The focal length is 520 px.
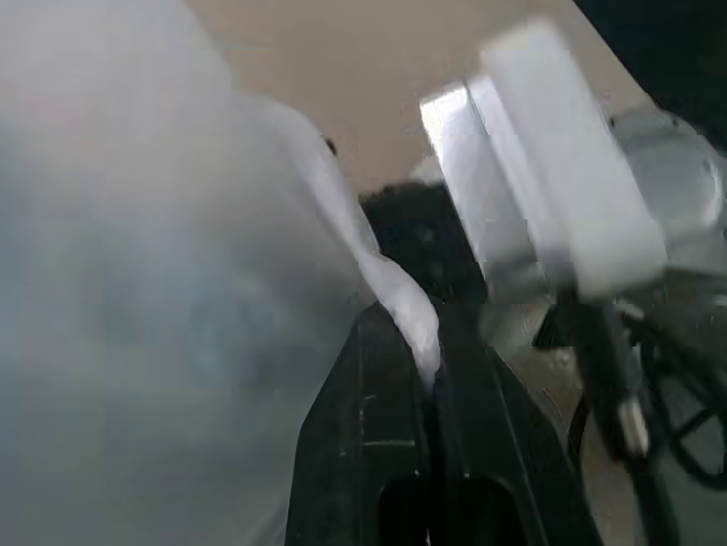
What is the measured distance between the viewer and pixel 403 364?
70mm

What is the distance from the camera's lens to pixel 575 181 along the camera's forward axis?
9.3cm

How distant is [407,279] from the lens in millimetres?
84

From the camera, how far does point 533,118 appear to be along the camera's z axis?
0.09 meters

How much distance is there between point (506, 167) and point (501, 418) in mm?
51

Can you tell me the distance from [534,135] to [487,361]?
1.77 inches

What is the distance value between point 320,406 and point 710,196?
11.3 centimetres

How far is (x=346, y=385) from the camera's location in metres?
0.07

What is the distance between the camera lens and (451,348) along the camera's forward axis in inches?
2.81

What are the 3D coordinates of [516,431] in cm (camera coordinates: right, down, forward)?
(1.8, 1.9, 6.1)

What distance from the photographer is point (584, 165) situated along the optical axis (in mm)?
93

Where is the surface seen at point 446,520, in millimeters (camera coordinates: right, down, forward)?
(10, 29, 60)

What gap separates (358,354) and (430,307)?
1.4 centimetres

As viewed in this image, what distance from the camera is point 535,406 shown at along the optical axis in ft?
0.21
